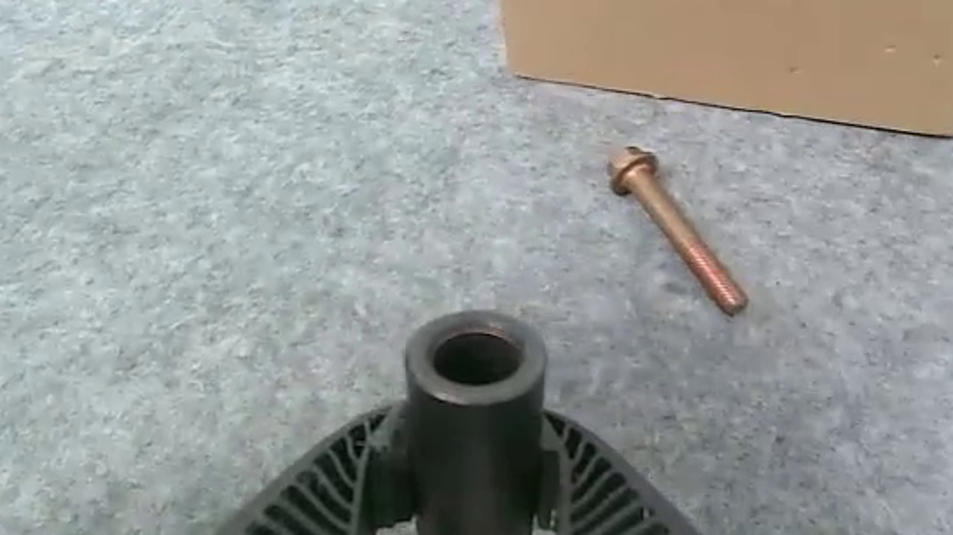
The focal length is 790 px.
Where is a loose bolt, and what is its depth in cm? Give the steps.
Pixel: (677, 228)
Opposite edges: (617, 154), (745, 296)
Span in the image = sqrt((745 - 617)**2 + (296 - 154)**2) = 191 px
Physical span ~ 7.1 cm
Distance = focal length * physical span / span in the image = 790 * 7.1 / 191 = 29.4 cm
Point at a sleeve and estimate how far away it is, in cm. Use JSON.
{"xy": [473, 437], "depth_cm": 10.7}
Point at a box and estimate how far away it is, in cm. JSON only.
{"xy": [758, 25], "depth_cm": 28.9}
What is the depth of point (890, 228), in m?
0.287
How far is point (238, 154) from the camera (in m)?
0.334
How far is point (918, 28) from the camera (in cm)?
27.1
